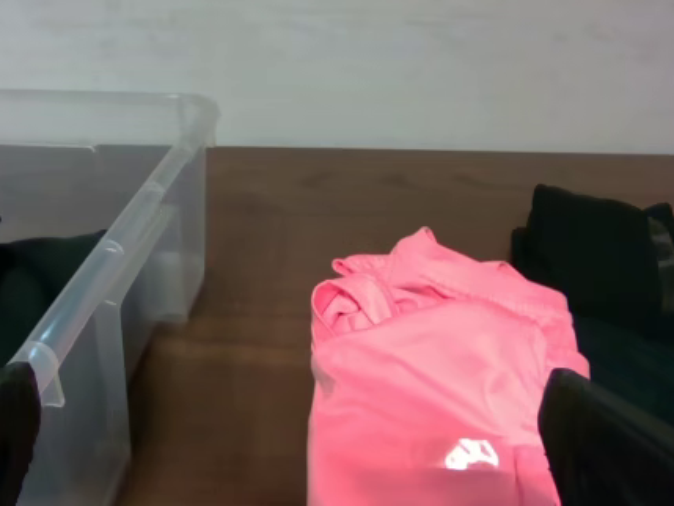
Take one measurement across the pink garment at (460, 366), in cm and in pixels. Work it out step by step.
Actual span ≈ 13.5 cm
Edge pixels: (313, 366), (586, 366)
Span in pixels = 586 − 313 = 273 px
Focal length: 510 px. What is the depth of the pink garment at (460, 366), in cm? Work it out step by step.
Depth = focal length × actual span / span in pixels = 510 × 13.5 / 273 = 25.2 cm
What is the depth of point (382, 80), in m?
0.577
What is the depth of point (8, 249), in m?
0.311
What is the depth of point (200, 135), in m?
0.305
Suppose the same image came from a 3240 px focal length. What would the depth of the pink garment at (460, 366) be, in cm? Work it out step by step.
Depth = focal length × actual span / span in pixels = 3240 × 13.5 / 273 = 160.2 cm
